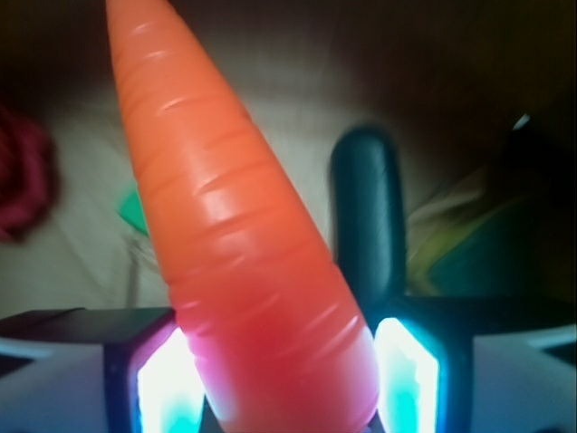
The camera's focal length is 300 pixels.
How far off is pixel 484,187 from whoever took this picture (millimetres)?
about 122 millimetres
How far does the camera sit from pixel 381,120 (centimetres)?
about 13.2 centimetres
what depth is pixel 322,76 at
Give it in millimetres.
about 128 millimetres
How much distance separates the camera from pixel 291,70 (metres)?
about 0.127 metres
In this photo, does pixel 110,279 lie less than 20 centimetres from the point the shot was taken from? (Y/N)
Y
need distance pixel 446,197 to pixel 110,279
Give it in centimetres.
about 14.3 centimetres
